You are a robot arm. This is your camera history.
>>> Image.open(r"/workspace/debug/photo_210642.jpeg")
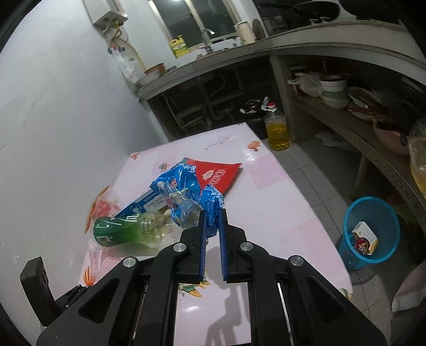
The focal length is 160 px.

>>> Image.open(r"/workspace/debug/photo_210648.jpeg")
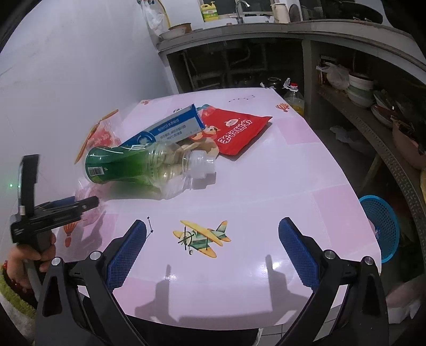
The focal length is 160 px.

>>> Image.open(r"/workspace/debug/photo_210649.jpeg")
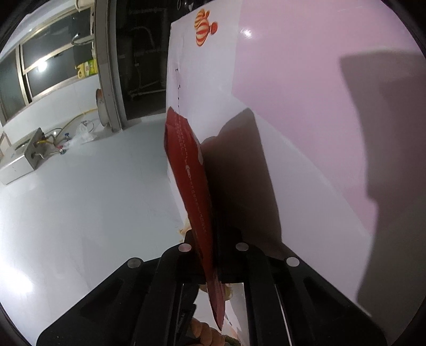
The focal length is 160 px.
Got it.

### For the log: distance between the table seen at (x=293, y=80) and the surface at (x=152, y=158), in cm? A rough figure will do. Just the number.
83

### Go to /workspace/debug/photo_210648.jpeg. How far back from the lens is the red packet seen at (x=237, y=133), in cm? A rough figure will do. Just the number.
31

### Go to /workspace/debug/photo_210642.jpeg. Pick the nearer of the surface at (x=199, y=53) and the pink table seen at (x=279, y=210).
pink table seen at (x=279, y=210)

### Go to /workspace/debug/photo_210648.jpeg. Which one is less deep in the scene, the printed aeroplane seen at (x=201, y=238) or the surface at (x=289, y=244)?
surface at (x=289, y=244)

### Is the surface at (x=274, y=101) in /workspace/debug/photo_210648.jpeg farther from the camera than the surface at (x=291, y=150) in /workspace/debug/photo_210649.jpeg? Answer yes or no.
Yes

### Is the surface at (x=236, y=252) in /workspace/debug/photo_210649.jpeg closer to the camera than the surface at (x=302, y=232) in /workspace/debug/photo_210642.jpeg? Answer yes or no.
Yes

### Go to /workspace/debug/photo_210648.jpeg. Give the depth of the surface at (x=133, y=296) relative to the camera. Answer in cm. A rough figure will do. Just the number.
14

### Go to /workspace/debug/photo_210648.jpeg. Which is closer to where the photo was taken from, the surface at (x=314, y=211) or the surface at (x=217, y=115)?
surface at (x=314, y=211)

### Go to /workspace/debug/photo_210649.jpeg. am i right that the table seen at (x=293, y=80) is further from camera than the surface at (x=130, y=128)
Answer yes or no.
No

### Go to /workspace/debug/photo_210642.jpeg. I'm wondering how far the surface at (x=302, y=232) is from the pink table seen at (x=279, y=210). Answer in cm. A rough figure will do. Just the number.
6

